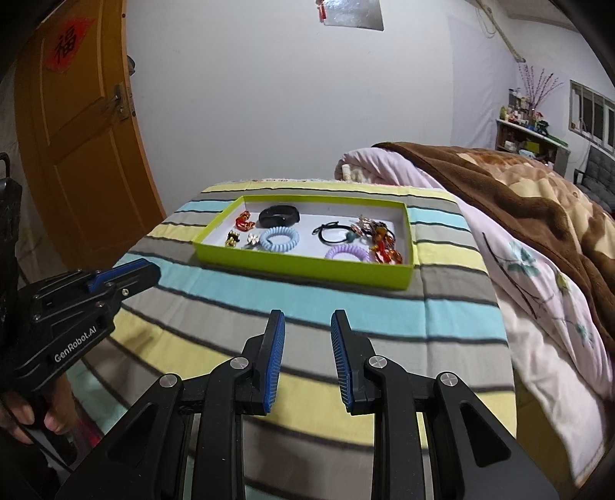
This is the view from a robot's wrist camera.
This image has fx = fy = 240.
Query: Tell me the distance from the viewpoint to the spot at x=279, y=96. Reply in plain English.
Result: Seen from the camera, the spot at x=279, y=96 lies at a depth of 1087 mm.
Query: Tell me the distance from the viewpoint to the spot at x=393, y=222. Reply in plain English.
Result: Seen from the camera, the spot at x=393, y=222 lies at a depth of 350 mm.
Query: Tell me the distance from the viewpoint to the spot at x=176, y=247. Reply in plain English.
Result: Seen from the camera, the spot at x=176, y=247 lies at a depth of 355 mm.
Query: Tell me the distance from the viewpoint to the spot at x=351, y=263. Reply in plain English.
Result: Seen from the camera, the spot at x=351, y=263 lies at a depth of 240 mm.
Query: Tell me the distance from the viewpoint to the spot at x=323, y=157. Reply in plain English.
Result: Seen from the camera, the spot at x=323, y=157 lies at a depth of 1372 mm.
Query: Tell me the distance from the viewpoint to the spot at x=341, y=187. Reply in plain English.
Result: Seen from the camera, the spot at x=341, y=187 lies at a depth of 467 mm.
